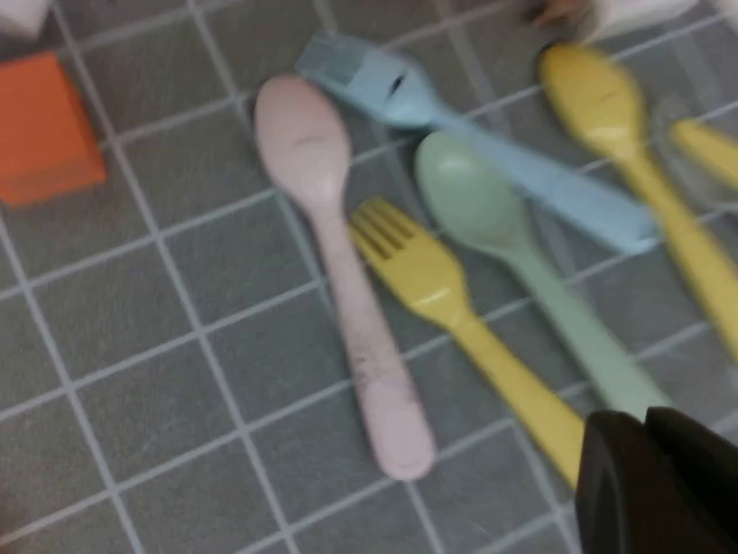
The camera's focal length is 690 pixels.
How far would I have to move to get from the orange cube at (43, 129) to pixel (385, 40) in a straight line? 5.6 in
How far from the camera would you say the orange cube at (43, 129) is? 9.1 in
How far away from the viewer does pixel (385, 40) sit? 11.8 in
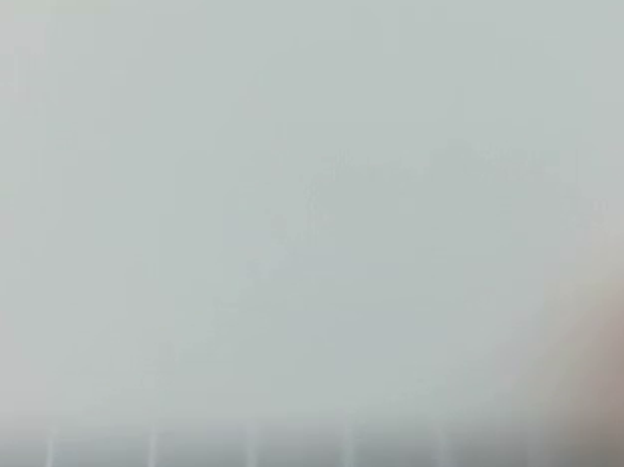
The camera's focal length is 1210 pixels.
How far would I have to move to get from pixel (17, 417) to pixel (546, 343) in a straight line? 11.3 in
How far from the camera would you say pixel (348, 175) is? 24.5 in
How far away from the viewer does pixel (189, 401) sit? 26.2 in
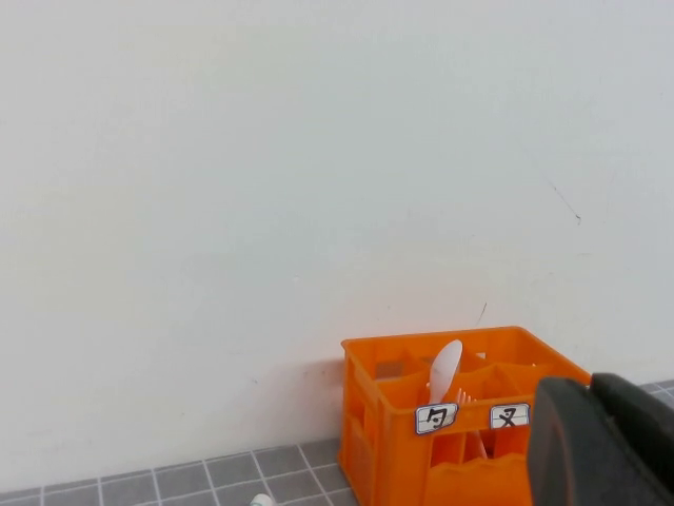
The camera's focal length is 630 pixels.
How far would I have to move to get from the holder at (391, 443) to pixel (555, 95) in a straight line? 15.6 in
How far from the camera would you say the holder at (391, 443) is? 20.7 in
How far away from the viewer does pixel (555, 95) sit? 26.3 in
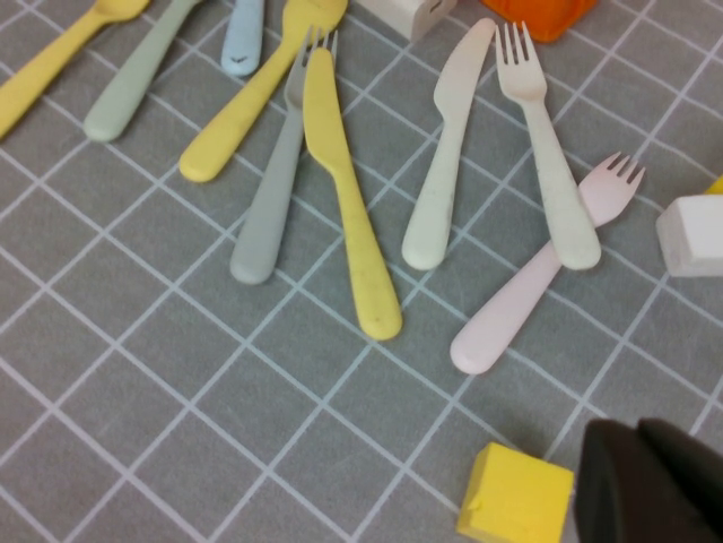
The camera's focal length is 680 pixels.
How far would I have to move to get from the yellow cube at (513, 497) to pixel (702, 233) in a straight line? 6.3 in
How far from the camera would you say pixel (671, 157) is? 14.9 in
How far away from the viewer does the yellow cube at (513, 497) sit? 10.7 in
